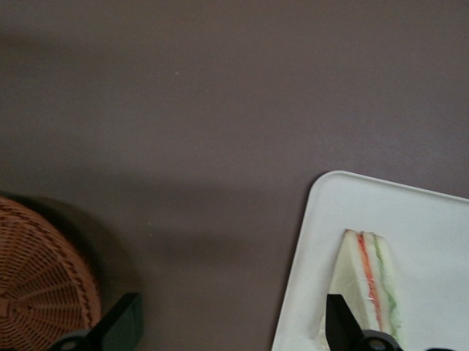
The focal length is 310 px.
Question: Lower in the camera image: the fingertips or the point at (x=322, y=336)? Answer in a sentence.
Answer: The point at (x=322, y=336) is lower in the camera image.

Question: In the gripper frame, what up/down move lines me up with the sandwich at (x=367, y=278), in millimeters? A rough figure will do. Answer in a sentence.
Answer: The gripper's vertical error to the sandwich at (x=367, y=278), expressed in its own frame, is 73mm down.

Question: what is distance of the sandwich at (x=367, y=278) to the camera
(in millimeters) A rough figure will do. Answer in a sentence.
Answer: That's 359mm.

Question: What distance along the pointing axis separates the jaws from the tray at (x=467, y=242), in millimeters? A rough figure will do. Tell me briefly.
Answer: The tray at (x=467, y=242): 203mm.

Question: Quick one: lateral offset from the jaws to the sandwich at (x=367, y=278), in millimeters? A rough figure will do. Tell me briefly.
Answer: 136mm right, more or less.

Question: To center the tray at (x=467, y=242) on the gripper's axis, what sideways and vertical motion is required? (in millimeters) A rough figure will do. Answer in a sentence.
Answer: To center the tray at (x=467, y=242) on the tool axis, the gripper moves 262mm right and 36mm down.

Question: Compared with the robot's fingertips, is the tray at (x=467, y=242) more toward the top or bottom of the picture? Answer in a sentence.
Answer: The tray at (x=467, y=242) is nearer the top of the picture than the robot's fingertips.

